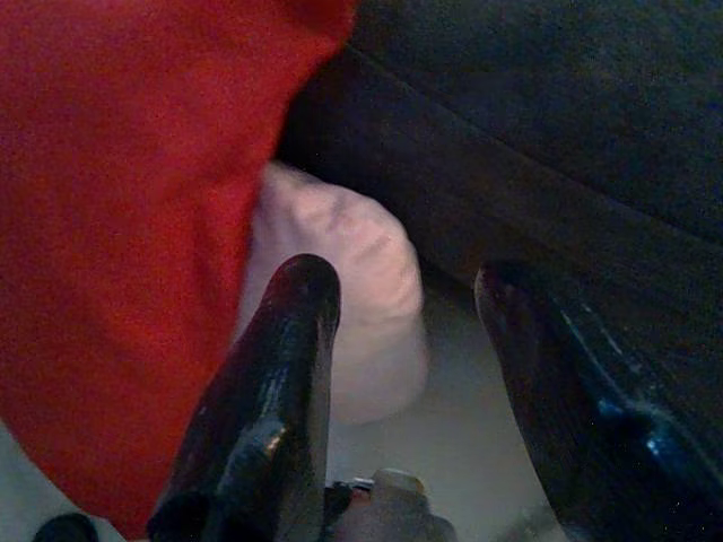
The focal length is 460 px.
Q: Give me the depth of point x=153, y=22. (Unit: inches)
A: Close to 5.8in.
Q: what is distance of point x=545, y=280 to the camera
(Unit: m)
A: That's 0.080m.
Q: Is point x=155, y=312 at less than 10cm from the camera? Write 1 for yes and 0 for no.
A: 0
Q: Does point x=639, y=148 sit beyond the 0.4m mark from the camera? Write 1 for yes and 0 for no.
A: 0
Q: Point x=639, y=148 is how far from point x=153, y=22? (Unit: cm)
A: Close to 18.7cm.
